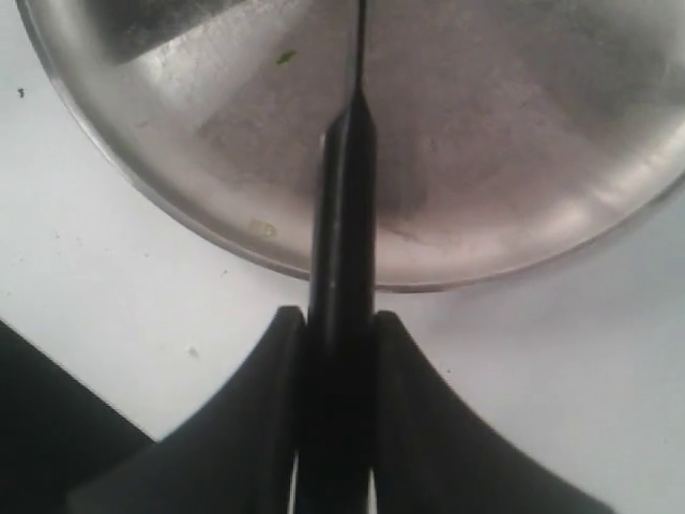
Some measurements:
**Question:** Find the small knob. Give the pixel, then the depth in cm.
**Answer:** I can't see the small knob here.

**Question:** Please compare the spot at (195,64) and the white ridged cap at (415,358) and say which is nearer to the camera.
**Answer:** I can't find the white ridged cap in this picture.

